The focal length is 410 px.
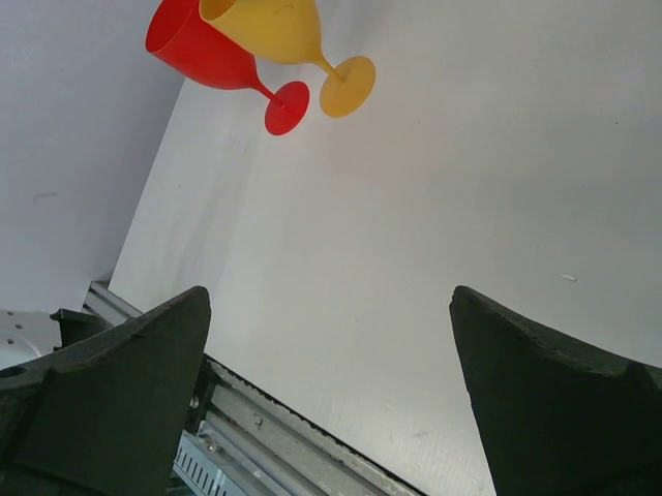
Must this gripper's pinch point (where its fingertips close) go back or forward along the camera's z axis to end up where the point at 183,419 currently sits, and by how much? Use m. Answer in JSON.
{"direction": "back", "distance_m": 0.028}

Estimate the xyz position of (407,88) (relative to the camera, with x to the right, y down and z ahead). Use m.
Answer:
(0.072, -0.158, 0.400)

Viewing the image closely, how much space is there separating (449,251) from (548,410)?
25.2 cm

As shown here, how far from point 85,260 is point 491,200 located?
679 millimetres

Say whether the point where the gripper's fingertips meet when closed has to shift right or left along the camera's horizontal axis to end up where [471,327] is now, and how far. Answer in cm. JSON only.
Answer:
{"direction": "right", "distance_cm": 4.6}

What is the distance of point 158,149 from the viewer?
2.473 ft

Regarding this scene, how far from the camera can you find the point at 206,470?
42.4cm

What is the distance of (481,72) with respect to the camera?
1.163 ft

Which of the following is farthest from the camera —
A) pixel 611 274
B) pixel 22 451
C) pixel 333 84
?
pixel 333 84

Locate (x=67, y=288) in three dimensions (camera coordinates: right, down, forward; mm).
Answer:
(-458, 71, 687)

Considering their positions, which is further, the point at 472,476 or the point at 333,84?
the point at 333,84

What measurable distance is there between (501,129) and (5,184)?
684mm

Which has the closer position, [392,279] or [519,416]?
[519,416]

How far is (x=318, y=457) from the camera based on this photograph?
350 millimetres

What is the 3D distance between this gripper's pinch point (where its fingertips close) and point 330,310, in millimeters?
239

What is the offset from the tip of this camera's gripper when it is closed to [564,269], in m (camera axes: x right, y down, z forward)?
(0.159, -0.002, 0.125)

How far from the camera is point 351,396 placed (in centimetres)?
34.7

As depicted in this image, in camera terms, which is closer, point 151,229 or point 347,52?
point 347,52

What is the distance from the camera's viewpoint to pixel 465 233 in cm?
32.4

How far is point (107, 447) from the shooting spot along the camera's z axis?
81 mm

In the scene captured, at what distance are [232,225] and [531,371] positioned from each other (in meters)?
0.459

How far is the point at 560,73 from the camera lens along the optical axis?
31.2 cm

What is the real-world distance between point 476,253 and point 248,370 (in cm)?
26.2

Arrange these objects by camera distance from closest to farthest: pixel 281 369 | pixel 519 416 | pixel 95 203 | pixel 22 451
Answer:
pixel 22 451 < pixel 519 416 < pixel 281 369 < pixel 95 203

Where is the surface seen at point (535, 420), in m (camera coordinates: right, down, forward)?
(0.044, 0.038, 0.088)

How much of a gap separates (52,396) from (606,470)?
93 millimetres

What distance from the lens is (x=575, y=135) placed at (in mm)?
293
